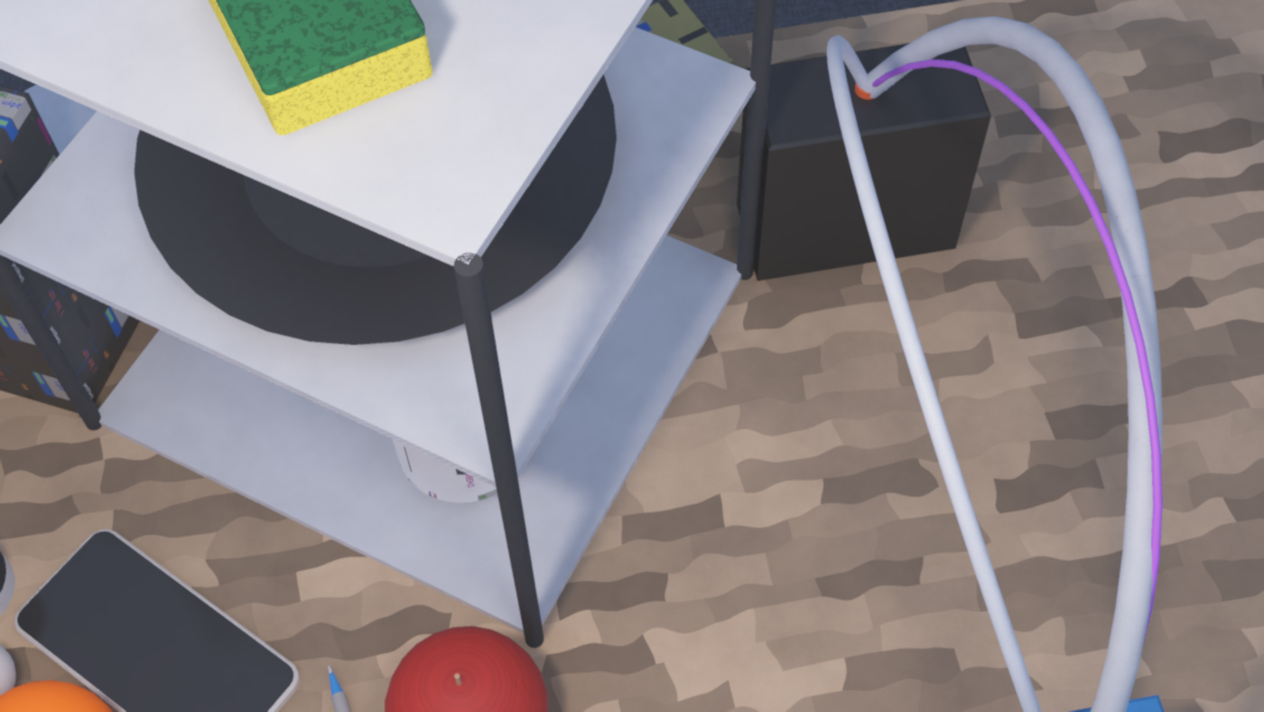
<question>For the log: distance between pixel <71, 243> and pixel <372, 511>? Report lengths in meters.</question>
<answer>0.231</answer>
<question>Determine the additional camera distance of pixel <372, 511> over pixel <376, 252>. Report lengths in meters.</question>
<answer>0.135</answer>
<question>What's the distance from my viewpoint to the phone located at <150, 637>? Report lengths in meters.</question>
<answer>0.926</answer>
<question>What's the camera depth reading for pixel <705, 12>? Report lengths in meters.</question>
<answer>2.218</answer>
<question>Estimate how far the phone located at <150, 637> lies from pixel <119, 168> in the physical scene. Report lengths in meters.</question>
<answer>0.257</answer>
